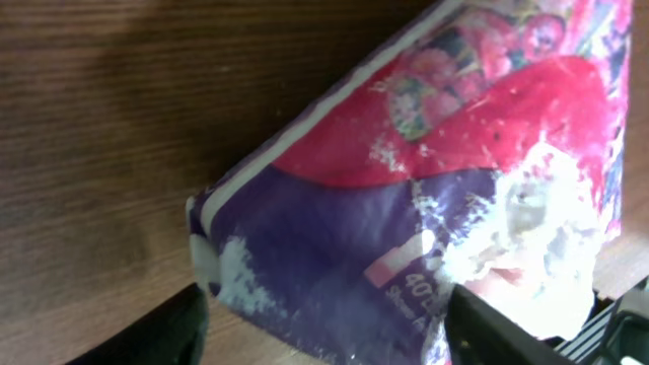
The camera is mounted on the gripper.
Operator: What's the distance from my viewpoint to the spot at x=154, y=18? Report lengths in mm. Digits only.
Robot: 84
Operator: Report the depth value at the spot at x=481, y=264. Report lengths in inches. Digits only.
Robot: 3.7
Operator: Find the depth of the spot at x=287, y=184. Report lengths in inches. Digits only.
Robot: 3.3
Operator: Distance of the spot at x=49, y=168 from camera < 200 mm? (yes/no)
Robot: Yes.
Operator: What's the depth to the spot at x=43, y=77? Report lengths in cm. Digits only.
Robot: 7.8
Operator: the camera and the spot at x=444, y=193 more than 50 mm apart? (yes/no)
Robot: Yes.
